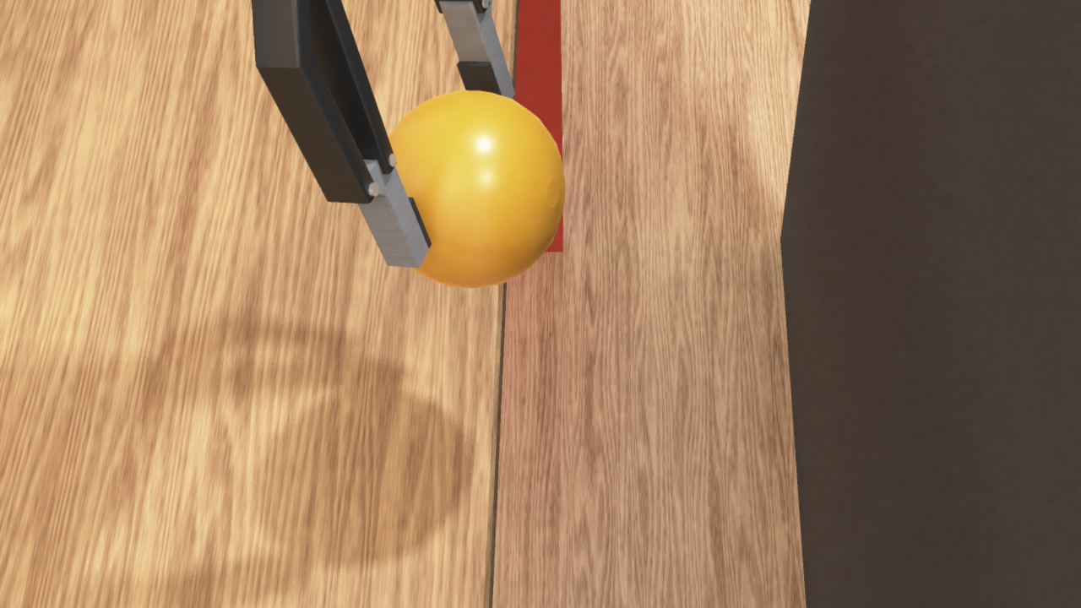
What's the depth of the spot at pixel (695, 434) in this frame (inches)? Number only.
71.4
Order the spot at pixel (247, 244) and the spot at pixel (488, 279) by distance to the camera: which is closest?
spot at pixel (488, 279)
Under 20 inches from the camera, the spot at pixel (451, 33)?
no
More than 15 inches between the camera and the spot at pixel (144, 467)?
yes
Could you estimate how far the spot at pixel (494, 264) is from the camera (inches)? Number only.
27.4
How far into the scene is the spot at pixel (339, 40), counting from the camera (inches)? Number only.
24.3
